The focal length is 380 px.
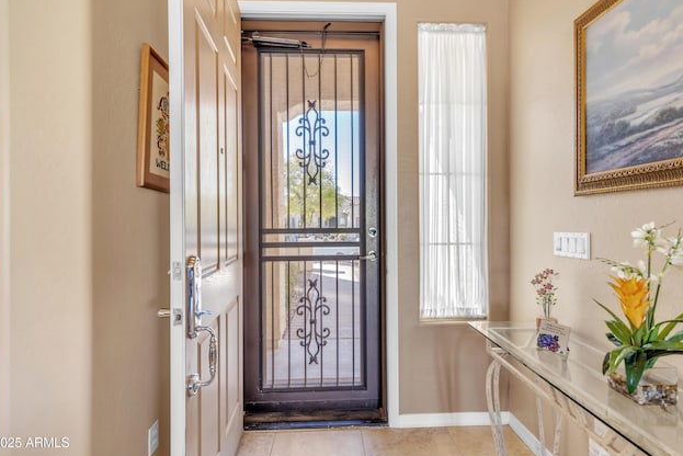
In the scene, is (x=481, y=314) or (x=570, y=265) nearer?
(x=570, y=265)

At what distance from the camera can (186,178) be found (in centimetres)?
111

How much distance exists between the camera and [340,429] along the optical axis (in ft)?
7.38

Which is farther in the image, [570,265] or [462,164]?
[462,164]

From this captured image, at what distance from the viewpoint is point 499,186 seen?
2279mm

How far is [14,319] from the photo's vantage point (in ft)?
3.24

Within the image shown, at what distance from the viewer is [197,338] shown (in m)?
1.29

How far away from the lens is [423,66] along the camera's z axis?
223 cm

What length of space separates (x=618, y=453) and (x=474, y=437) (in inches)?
52.6

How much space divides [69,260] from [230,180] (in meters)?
0.90

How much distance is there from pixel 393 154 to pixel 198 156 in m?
1.26

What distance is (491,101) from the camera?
2.26m

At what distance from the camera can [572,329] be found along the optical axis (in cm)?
171

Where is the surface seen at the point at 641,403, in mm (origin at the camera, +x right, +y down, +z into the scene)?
(814, 476, 1016)

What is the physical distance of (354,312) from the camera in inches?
95.6

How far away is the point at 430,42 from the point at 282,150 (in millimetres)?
1098

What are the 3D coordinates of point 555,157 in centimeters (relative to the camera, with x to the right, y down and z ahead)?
(105, -35, 185)

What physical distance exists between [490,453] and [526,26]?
2.34m

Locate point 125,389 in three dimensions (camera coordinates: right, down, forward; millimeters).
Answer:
(-696, 521, 1212)

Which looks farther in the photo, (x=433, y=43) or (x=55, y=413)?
(x=433, y=43)

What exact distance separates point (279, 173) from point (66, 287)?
4.92 feet

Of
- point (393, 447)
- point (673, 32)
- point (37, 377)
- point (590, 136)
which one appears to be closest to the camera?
point (37, 377)

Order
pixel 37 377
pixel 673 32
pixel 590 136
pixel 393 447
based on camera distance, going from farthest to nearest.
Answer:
pixel 393 447 > pixel 590 136 > pixel 673 32 > pixel 37 377
